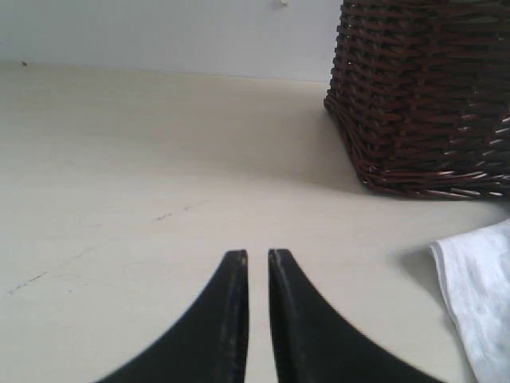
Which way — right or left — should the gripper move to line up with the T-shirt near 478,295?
Right.
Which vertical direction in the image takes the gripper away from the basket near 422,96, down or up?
Down.
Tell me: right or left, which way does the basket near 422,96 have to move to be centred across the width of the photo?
Left.
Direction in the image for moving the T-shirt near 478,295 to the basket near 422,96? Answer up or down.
Up.
